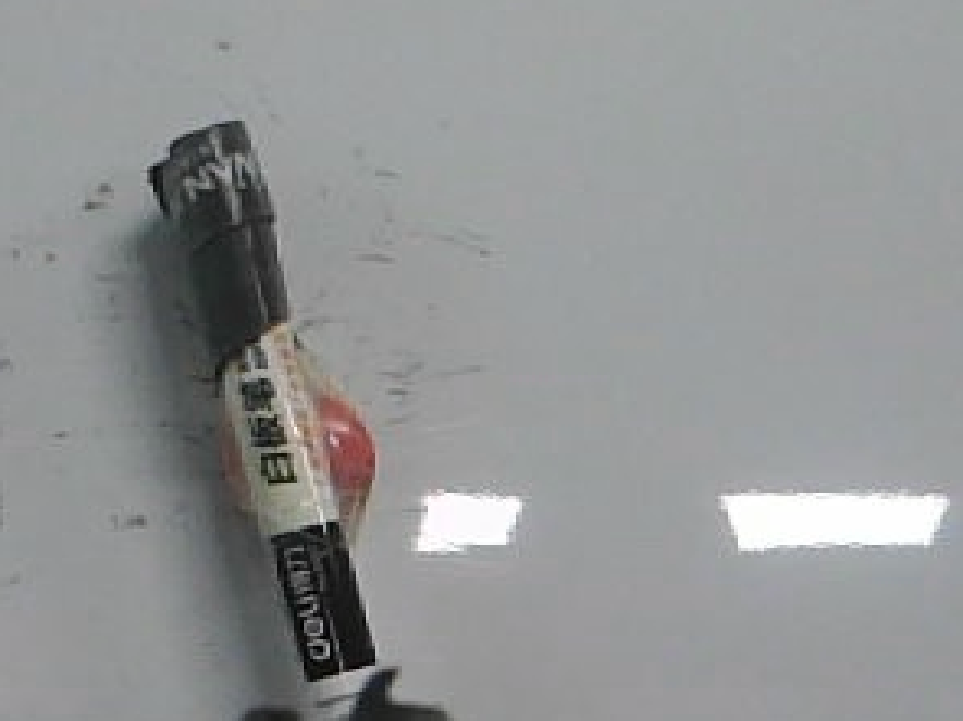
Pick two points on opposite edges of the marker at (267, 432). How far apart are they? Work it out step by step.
Real size ≈ 1.8 cm
Opposite edges: (232, 443), (323, 416)
Apparent size = sqrt((323 - 232)^2 + (443 - 416)^2) = 95 px
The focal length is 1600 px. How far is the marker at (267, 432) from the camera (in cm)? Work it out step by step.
Depth = focal length * real size / apparent size = 1600 * 1.8 / 95 = 30.3 cm
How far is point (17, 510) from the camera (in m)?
0.323
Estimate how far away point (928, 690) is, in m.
0.323
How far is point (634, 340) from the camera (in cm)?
33.0
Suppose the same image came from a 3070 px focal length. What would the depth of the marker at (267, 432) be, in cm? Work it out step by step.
Depth = focal length * real size / apparent size = 3070 * 1.8 / 95 = 58.2 cm
